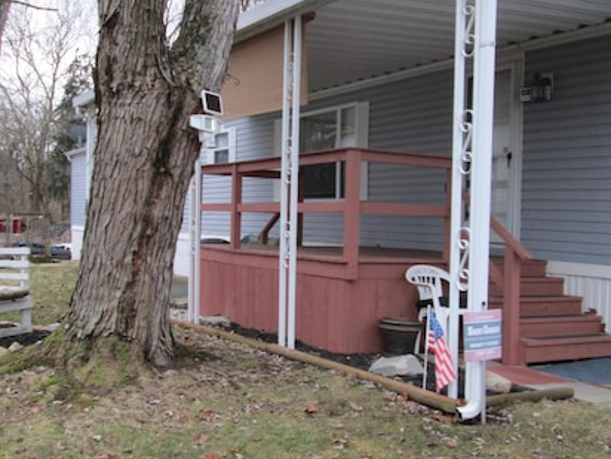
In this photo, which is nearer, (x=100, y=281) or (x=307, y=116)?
(x=100, y=281)

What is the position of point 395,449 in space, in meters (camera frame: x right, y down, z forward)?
(0.50, 1.23, 3.82)

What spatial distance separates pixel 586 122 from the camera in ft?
22.3

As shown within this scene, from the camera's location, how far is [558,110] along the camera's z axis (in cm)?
703

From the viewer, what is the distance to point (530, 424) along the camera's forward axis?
4284 millimetres

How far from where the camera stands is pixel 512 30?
6.89m

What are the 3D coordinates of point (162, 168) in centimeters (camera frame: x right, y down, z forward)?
(-104, -44, 490)

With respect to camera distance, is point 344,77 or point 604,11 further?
point 344,77

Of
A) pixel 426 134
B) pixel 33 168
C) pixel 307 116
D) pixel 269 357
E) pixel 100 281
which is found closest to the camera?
pixel 100 281

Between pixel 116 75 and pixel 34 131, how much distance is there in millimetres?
32155

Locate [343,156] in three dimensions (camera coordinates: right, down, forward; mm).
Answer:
(323, -627, 5922)

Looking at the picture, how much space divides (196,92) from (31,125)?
3207cm

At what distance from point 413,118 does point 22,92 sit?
95.8ft

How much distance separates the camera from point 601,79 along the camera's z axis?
6.66 m

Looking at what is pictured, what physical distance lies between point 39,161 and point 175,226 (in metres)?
31.3

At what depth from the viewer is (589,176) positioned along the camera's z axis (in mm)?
6737

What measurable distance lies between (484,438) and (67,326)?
3003 millimetres

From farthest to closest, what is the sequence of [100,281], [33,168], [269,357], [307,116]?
[33,168], [307,116], [269,357], [100,281]

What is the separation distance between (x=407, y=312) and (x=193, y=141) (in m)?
2.56

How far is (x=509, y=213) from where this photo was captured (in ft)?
24.4

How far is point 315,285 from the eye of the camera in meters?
6.40

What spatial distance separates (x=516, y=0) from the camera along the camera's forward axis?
232 inches

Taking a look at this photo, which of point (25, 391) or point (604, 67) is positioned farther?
point (604, 67)
